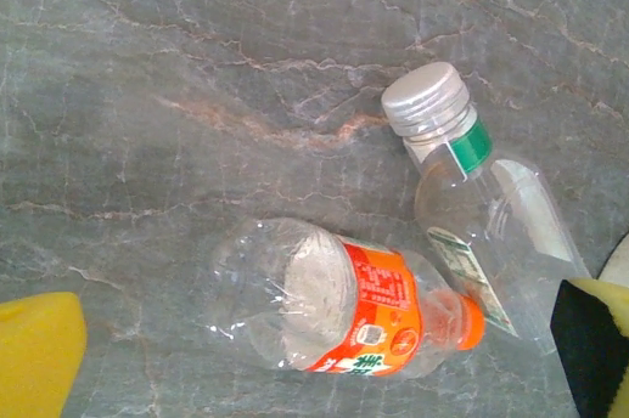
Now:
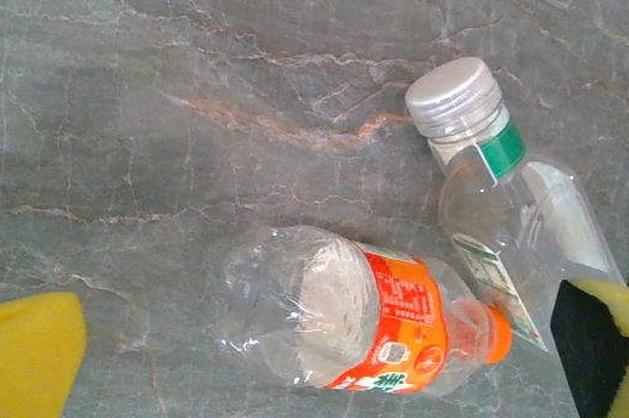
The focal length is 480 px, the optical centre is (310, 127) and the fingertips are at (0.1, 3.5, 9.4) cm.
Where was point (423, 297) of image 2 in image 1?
[399, 284]
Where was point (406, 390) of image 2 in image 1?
[384, 372]
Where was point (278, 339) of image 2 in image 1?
[263, 322]
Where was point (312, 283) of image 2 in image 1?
[294, 269]
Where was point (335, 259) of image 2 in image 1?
[315, 247]
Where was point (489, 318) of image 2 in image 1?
[463, 306]
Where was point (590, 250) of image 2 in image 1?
[556, 242]
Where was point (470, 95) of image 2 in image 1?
[440, 96]
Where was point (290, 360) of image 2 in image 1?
[274, 343]
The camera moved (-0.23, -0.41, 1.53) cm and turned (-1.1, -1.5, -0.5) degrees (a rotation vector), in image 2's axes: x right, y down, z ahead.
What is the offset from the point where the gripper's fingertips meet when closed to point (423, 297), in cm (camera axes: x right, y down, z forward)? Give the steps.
Same point in image 1: (399, 284)
Lens distortion: small
With the camera's turn undone = (399, 284) rotated by (1.1, 1.5, 0.5) degrees = (410, 275)
Shift in y = 275 − 297 = -22 px
Pixels from centre = 275 − 127 = 148 px
Depth = (focal length × move down − pixels from centre × move ahead) / shift = (480 × (-0.41) − 148 × 1.53) / (-22) = (-196.8 − 226.44) / (-22) = -423.24 / (-22) = 19.2 cm
Right of the camera = (x − centre x) × depth / focal length = (423 − 310) × 19.2 / 480 = 4.5 cm
Down from the camera = (y − centre y) × depth / focal length = (297 − 127) × 19.2 / 480 = 6.8 cm
Offset = (right, down, depth) − fingertips = (4.5, 6.8, 19.2) − (0.1, 3.5, 9.4) = (4.4, 3.3, 9.8) cm
Between the fingers? no
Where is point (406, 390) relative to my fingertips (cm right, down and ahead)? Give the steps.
Same point in image 1: (384, 372)
Lens distortion: small
With the camera's turn undone = (384, 372) rotated by (1.1, 1.5, 0.5) degrees = (394, 362)
Shift in y = 362 − 390 = -28 px
Pixels from centre = 362 − 127 = 235 px
Depth = (focal length × move down − pixels from centre × move ahead) / shift = (480 × (-0.41) − 235 × 1.53) / (-28) = (-196.8 − 359.55) / (-28) = -556.35 / (-28) = 19.9 cm
Right of the camera = (x − centre x) × depth / focal length = (406 − 310) × 19.9 / 480 = 4.0 cm
Down from the camera = (y − centre y) × depth / focal length = (390 − 127) × 19.9 / 480 = 10.9 cm
Offset = (right, down, depth) − fingertips = (4.0, 10.9, 19.9) − (0.1, 3.5, 9.4) = (3.9, 7.4, 10.5) cm
Between the fingers? no
